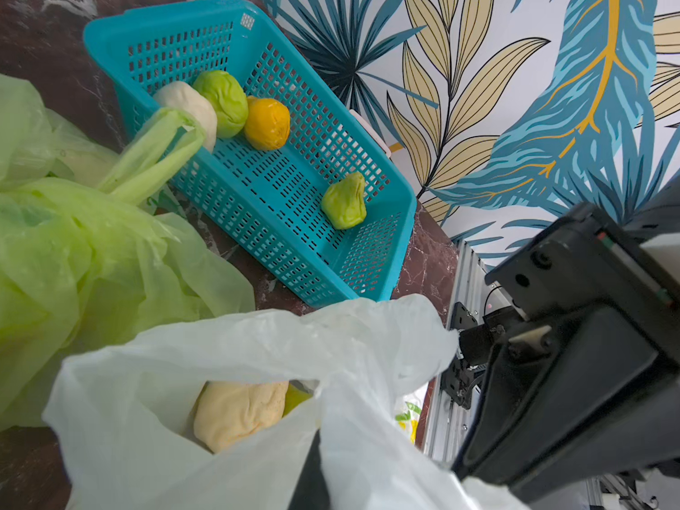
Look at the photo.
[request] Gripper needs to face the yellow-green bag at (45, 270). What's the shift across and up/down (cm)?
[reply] left by 14.5 cm, then up by 2.0 cm
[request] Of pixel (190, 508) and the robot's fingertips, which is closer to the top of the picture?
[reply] the robot's fingertips
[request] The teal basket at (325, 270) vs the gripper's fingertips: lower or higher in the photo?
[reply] higher
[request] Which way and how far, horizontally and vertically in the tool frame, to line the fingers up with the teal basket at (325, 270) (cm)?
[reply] left by 1.5 cm, then down by 4.9 cm
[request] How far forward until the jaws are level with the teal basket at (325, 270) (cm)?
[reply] 20.4 cm
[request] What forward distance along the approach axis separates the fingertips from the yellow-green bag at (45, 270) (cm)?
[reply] 7.0 cm
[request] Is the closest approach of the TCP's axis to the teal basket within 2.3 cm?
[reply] no
